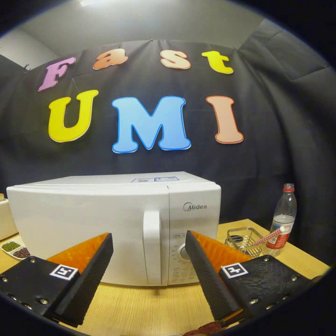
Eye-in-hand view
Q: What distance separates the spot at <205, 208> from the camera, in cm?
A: Its depth is about 18.8 cm.
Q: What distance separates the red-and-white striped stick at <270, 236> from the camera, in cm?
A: Its depth is about 21.8 cm.
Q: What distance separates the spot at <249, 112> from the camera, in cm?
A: Its depth is about 70.0 cm.
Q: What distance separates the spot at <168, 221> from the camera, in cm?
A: Its depth is about 18.6 cm.
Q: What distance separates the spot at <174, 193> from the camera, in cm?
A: Its depth is about 18.5 cm.
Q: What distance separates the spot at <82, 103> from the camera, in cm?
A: Its depth is about 61.3 cm.
